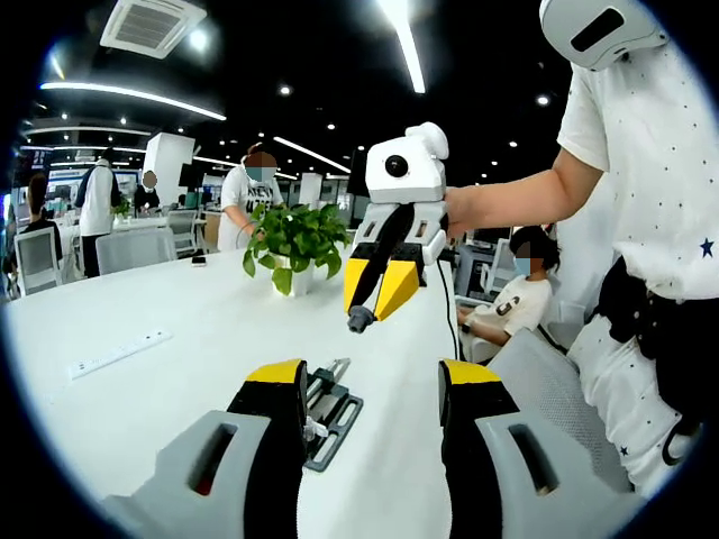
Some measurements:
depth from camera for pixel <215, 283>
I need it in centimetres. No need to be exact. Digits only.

71

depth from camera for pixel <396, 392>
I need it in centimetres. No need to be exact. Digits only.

36

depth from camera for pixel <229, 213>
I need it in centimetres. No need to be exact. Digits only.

126

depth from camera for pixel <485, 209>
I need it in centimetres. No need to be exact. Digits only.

28

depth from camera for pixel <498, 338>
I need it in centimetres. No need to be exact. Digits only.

86

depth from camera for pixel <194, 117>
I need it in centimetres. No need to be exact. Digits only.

303

